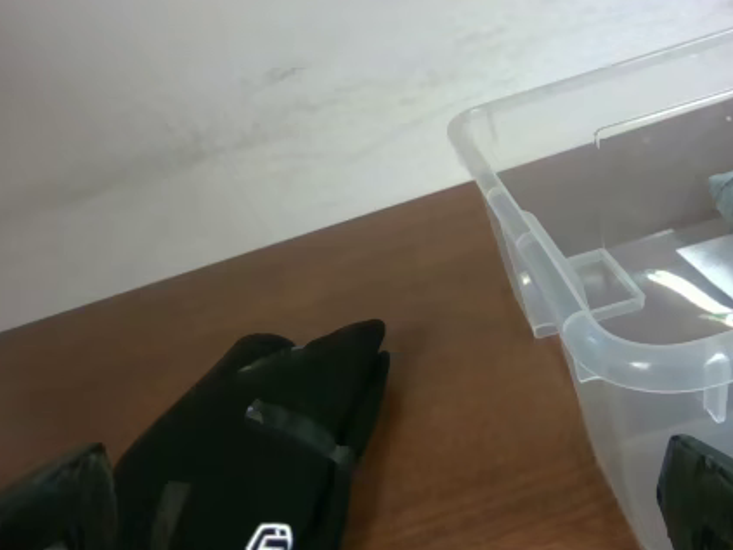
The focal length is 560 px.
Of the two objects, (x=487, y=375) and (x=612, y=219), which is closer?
(x=487, y=375)

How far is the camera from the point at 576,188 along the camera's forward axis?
15.42 inches

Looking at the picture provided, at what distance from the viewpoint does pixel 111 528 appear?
98 mm

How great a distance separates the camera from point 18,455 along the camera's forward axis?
1.451ft

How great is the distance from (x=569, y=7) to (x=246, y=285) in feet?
1.382

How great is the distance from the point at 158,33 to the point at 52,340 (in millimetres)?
330

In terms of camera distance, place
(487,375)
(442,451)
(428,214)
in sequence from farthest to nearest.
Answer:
(428,214), (487,375), (442,451)

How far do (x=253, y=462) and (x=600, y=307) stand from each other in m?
0.235

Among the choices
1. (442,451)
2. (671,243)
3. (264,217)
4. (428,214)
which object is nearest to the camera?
(442,451)

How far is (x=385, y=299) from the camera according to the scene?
468 mm

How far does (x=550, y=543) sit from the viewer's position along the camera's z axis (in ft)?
0.821

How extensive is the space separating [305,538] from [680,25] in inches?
23.26

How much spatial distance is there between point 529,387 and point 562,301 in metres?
0.172

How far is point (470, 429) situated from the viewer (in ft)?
1.057

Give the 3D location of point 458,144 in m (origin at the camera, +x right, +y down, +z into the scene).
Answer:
(0.053, -0.075, 0.324)

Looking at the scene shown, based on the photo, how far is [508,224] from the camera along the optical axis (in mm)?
229

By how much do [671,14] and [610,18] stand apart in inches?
2.52

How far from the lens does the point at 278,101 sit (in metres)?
0.568

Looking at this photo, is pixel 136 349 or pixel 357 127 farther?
pixel 357 127

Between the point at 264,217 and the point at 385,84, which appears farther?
the point at 264,217

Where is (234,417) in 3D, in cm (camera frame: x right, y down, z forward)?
(-6.9, 7.5, 30.0)

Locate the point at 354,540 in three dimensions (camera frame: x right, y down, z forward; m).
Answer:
(-0.006, 0.134, 0.285)

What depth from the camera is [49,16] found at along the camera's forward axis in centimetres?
52.4
